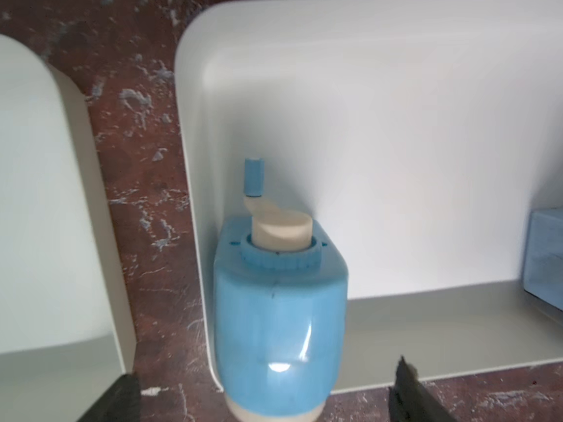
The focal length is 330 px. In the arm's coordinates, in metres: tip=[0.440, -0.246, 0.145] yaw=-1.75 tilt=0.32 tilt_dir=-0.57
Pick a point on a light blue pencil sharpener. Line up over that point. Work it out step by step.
Light blue pencil sharpener: pixel (279, 285)
Spot straight below the gripper: (255, 333)
Offset right in the image ≈ 0.009 m
Offset up in the image ≈ 0.016 m
Image right, in the arm's axes = (cos(yaw), sin(yaw)) = (cos(-1.75), sin(-1.75)) = (-0.178, -0.984)
Image up, in the arm's axes = (-sin(yaw), cos(yaw)) = (0.984, -0.178)
Move = offset right × image right + offset up × image up = 0.009 × (-0.178, -0.984) + 0.016 × (0.984, -0.178) = (0.014, -0.012) m
New position = tip + move = (0.440, -0.246) + (0.014, -0.012) = (0.454, -0.258) m
Distance to move = √(0.014² + (-0.012)²) = 0.018 m
Lined up already (within 0.02 m)? 0.018 < 0.02, so yes
